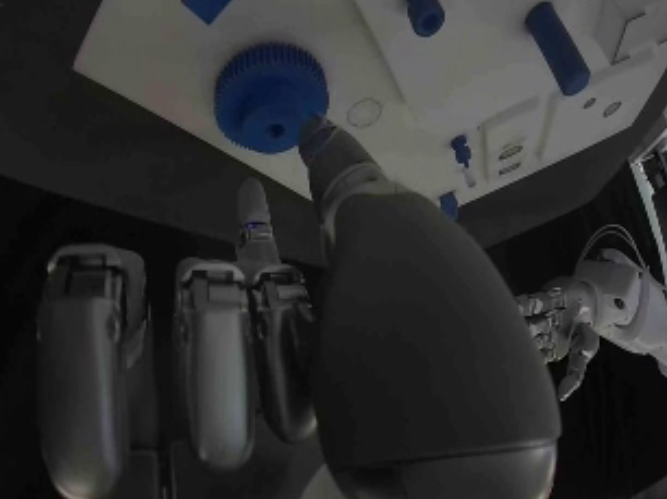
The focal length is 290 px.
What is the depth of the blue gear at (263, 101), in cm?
13.5
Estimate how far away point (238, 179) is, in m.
0.219
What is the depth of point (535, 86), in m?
0.173
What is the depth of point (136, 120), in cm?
14.3
